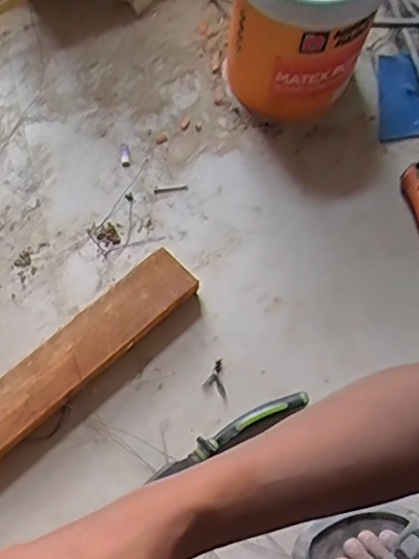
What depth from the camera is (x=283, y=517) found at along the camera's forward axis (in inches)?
12.01

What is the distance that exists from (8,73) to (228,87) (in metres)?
0.273

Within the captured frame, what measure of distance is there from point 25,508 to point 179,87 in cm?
51.8

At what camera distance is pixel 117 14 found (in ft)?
2.475

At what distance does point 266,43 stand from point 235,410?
37.4 cm

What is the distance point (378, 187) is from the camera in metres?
0.697

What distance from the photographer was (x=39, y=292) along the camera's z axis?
0.629 meters

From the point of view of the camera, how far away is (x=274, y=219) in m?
0.677

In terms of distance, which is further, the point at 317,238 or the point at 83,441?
the point at 317,238

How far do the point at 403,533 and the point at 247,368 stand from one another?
0.211m

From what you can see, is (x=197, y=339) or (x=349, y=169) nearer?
(x=197, y=339)

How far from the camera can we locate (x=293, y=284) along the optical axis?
64.7 centimetres

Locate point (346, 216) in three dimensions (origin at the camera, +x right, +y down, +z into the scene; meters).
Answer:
(0.154, -0.069, 0.689)

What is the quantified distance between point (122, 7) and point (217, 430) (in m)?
0.537

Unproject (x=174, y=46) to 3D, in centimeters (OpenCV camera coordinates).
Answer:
(-4.6, -28.7, 75.6)

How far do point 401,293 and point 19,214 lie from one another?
17.20 inches

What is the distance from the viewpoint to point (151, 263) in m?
0.598

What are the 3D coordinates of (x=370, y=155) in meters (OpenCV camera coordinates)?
(0.182, -0.140, 0.707)

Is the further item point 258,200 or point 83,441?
point 258,200

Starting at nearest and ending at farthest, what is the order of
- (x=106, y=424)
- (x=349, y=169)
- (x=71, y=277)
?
(x=106, y=424) → (x=71, y=277) → (x=349, y=169)

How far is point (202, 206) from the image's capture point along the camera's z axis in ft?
2.217

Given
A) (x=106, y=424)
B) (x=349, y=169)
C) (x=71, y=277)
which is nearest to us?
(x=106, y=424)

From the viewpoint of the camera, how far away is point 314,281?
650mm
